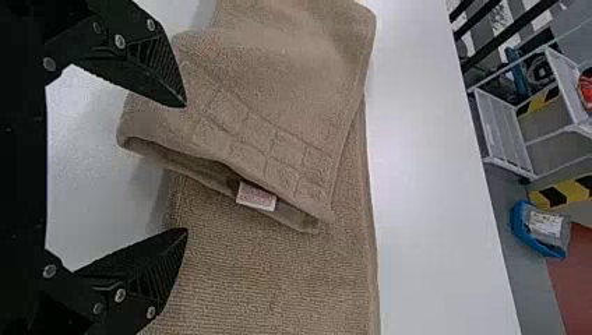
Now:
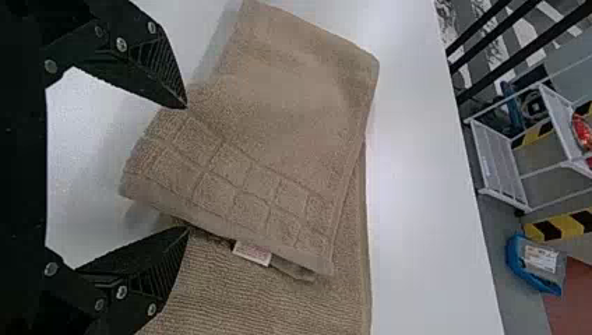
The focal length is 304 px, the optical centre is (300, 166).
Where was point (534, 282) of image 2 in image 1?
[538, 247]
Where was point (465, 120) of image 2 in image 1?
[469, 89]
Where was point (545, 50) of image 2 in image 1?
[551, 12]
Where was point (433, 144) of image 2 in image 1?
[434, 100]
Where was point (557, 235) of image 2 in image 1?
[563, 200]
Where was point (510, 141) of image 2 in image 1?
[515, 109]
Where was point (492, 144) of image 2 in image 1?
[496, 113]
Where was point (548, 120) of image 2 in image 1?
[554, 85]
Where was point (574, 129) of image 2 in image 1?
[580, 91]
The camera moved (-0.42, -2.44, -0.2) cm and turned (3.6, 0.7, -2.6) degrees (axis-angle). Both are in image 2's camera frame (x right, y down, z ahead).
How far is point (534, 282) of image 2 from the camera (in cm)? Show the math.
Match in image 1: (538, 247)
Lens distortion: small
Corrected for the turn = (538, 247) rotated by (-3.6, -0.7, 2.6) degrees = (532, 278)
Parallax in y = 278 − 282 = -4 px, too small to triangulate
Depth ≈ 158.0 cm
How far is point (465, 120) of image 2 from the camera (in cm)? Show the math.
Match in image 1: (469, 89)
Lens distortion: small
Corrected for the turn = (469, 89) rotated by (-3.6, -0.7, 2.6) degrees = (465, 117)
Parallax in y = 117 − 120 = -3 px, too small to triangulate
Depth ≈ 198.9 cm
